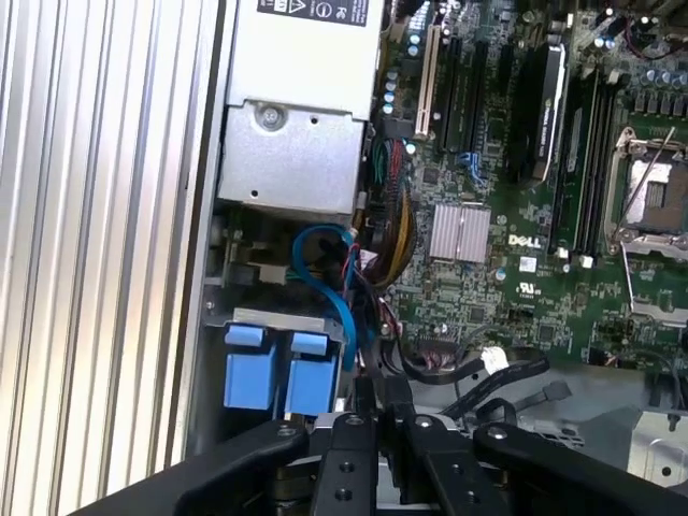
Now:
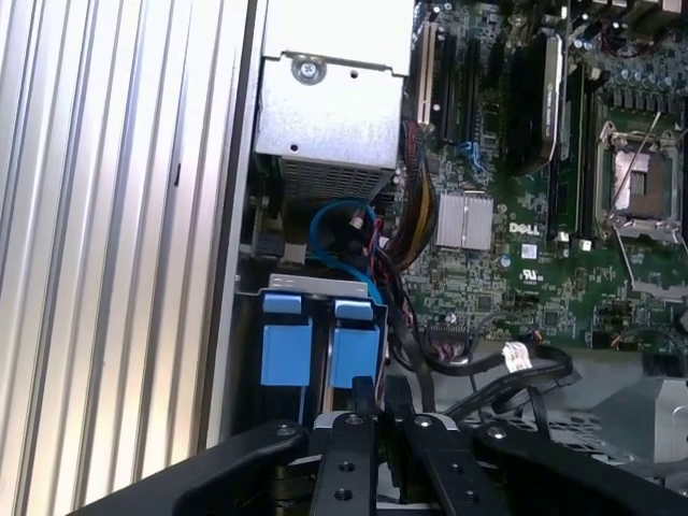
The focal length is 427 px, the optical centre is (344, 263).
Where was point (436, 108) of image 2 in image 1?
[437, 116]
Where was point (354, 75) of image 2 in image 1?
[314, 121]
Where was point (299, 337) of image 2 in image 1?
[260, 365]
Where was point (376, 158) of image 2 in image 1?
[333, 203]
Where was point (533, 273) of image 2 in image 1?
[531, 287]
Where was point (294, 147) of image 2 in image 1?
[254, 193]
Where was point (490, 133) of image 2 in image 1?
[495, 141]
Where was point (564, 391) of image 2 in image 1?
[556, 405]
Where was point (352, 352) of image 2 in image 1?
[308, 381]
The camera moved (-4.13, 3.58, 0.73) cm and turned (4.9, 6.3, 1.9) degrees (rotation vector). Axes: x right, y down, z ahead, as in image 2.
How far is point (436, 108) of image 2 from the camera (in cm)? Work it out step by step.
Match in image 1: (437, 116)
Lens distortion: small
Without the rotation = (437, 116) rotated by (-4.9, -6.3, -1.9) degrees = (383, 156)
Disparity in x = 383 − 436 = -53 px
Pixels from centre = 383 − 344 = 39 px
Depth = (focal length × move right − pixels from centre × move ahead) ÷ disparity = (427 × (-4.13) − 39 × 0.73) ÷ (-53) = (-1763.51 − 28.47) ÷ (-53) = -1791.98 ÷ (-53) = 33.8 cm
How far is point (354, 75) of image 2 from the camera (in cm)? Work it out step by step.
Match in image 1: (314, 121)
Lens distortion: small
Without the rotation = (314, 121) rotated by (-4.9, -6.3, -1.9) degrees = (263, 161)
Disparity in x = 263 − 354 = -91 px
Pixels from centre = 263 − 344 = -81 px
Depth = (focal length × move right − pixels from centre × move ahead) ÷ disparity = (427 × (-4.13) − (-81) × 0.73) ÷ (-91) = (-1763.51 − (-59.13)) ÷ (-91) = -1704.38 ÷ (-91) = 18.7 cm
